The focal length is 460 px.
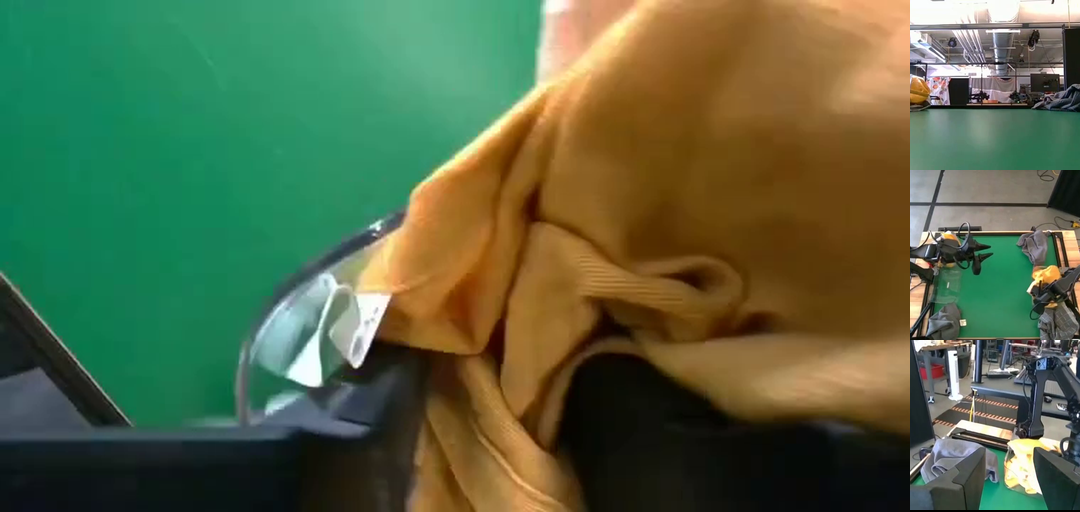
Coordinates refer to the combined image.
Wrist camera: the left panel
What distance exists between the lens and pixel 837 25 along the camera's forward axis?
2.45 inches

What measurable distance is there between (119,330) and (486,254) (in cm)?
22.5

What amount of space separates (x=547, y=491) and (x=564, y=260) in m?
0.041

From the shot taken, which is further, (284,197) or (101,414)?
(101,414)

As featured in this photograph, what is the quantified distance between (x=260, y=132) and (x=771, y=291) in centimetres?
17.7

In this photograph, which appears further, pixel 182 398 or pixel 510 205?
pixel 182 398

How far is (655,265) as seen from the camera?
0.076 m

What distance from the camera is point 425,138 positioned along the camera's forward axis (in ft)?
0.561

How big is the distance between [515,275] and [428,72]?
0.349ft

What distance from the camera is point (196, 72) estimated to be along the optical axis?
0.181 m

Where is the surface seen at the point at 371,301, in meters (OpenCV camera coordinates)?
(-0.015, 0.008, 0.083)

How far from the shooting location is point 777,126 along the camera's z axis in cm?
6.7

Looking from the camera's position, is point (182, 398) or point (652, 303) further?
point (182, 398)

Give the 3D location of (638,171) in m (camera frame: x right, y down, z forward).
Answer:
(0.030, -0.014, 0.075)

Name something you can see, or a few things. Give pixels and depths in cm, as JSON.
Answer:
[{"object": "orange-yellow towel", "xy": [669, 214], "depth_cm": 7.7}]

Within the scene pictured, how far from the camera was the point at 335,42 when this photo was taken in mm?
167

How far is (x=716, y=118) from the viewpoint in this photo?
7.0cm

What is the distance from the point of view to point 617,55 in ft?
0.229
